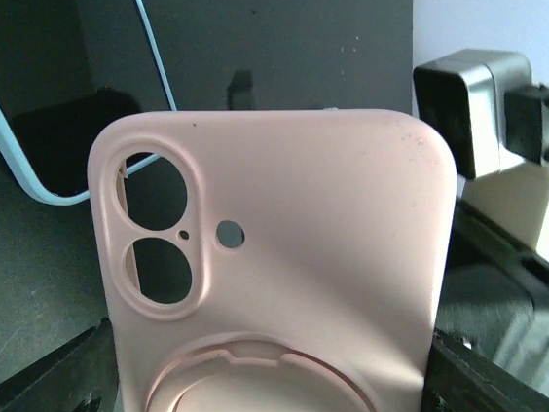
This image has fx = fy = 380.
**Check if the spot at pixel (217, 99) is closer to camera than the spot at pixel (376, 137). Return a boolean.**
false

**Distance of the spot at pixel (217, 41) from camera < 40 cm? Return a boolean.**
true

**How far does the camera sit from the spot at pixel (305, 394)? I need it in cm.**
8.5 cm

**Between the spot at pixel (279, 207) and the spot at pixel (540, 282), how much farther out is the latter? I need it in cm.**
4.7 cm

**What distance separates the spot at pixel (363, 243) from the camera? I need it in cm.**
7.7 cm

